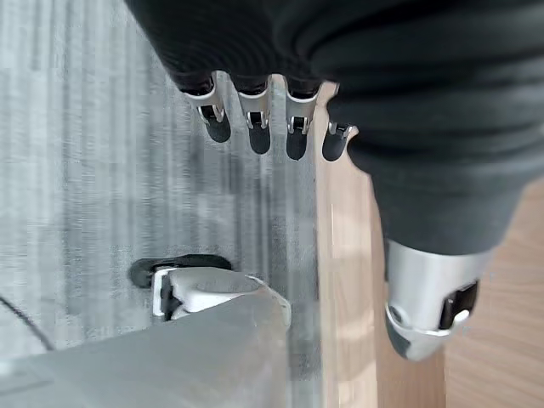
Q1. Estimate the camera's range to point (224, 162). In m, please. A rough figure will do.
A1. ~0.56m

Q2. Which has the larger depth value, point (35, 187) or point (150, 31)?
A2. Point (35, 187)

Q3. Tell me which of point (335, 80) and point (202, 198) sits nearer to the lens.
A3. Point (335, 80)

Q4. Depth estimate for point (172, 145), please. In m, please. A rough figure will do.
A4. ~0.52m

Q5. Let me know the depth of point (38, 147). In m, please. A rough figure will do.
A5. ~0.45m

Q6. Point (335, 80) from point (224, 162), distance in m? A rough figure will do.
A6. ~0.52m

